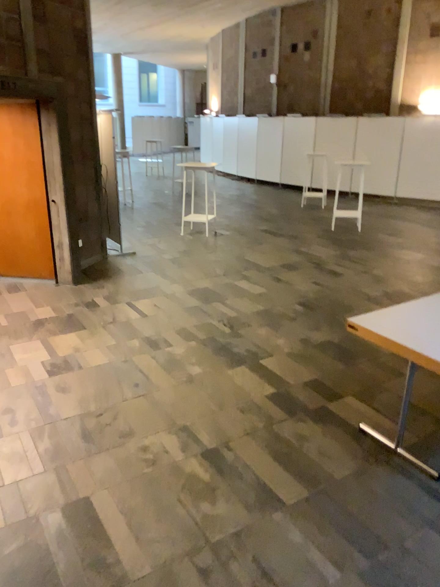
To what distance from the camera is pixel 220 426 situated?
3156 millimetres

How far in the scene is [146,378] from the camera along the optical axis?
373cm

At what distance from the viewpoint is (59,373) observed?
3.77m

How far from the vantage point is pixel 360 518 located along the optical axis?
2439mm

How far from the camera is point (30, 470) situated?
2.75m

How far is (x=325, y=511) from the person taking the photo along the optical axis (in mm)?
2479

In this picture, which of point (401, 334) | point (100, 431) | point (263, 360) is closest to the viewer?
point (401, 334)

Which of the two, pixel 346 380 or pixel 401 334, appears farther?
pixel 346 380

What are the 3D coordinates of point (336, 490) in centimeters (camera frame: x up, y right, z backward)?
(-110, 63, -262)

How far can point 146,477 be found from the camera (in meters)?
2.70

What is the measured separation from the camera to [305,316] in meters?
4.91

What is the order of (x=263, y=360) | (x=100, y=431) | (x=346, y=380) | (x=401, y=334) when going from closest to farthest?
(x=401, y=334), (x=100, y=431), (x=346, y=380), (x=263, y=360)

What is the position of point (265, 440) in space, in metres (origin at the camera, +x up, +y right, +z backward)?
(-0.95, 0.29, -3.02)

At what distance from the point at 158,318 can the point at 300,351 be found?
1473 mm

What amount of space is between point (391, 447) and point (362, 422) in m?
0.28

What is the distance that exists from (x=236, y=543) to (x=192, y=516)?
0.27 metres

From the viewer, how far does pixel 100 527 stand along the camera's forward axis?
7.72 feet

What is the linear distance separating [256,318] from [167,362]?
4.02 ft

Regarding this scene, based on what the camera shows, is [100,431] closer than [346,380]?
Yes

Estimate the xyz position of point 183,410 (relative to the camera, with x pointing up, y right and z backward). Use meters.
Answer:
(-0.84, -0.24, -3.33)

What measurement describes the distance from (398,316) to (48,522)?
2.29 meters

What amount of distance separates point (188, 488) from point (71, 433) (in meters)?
0.90
